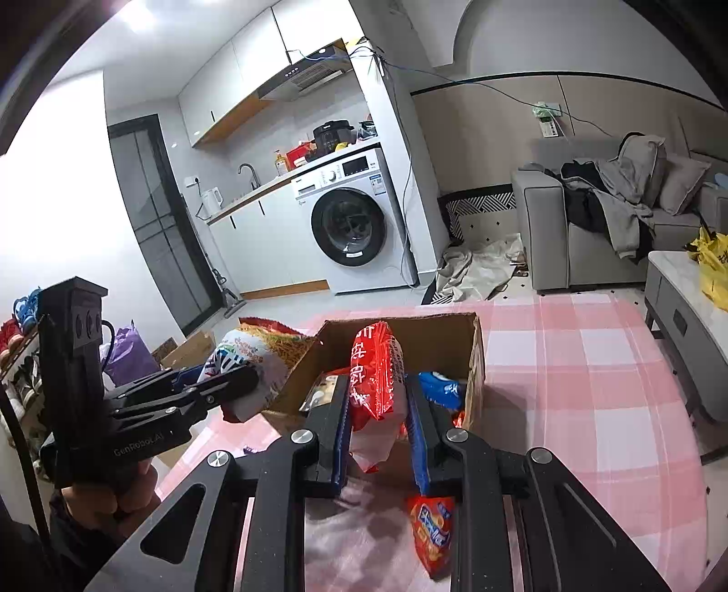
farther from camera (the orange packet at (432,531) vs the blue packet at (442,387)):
blue packet
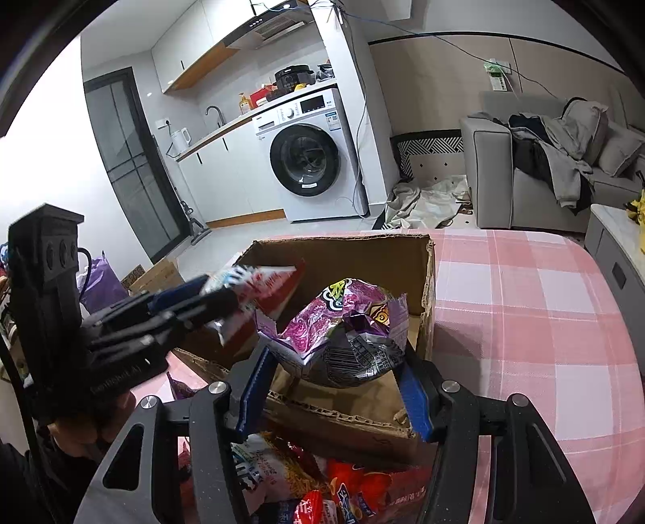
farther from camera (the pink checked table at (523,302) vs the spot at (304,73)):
spot at (304,73)
